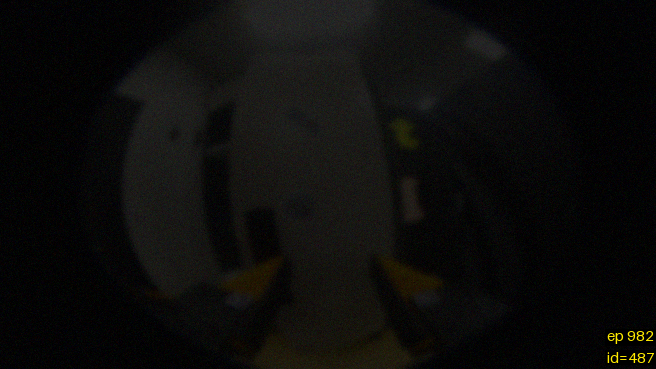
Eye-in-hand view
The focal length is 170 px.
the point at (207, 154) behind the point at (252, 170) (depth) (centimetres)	16.1
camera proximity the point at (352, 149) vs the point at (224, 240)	point at (352, 149)
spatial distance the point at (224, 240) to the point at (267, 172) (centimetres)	39.3
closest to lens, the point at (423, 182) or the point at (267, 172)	point at (267, 172)
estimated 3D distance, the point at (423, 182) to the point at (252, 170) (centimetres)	103.0
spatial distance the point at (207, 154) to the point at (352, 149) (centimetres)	43.3
